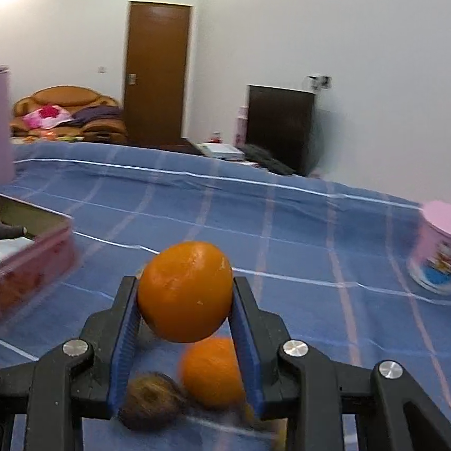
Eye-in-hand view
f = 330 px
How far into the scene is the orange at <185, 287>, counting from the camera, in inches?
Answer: around 4.0in
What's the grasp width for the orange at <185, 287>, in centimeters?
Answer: around 3.2cm
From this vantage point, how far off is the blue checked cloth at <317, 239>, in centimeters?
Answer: around 40.2cm
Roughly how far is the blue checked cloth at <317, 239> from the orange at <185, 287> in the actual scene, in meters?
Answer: around 0.350m
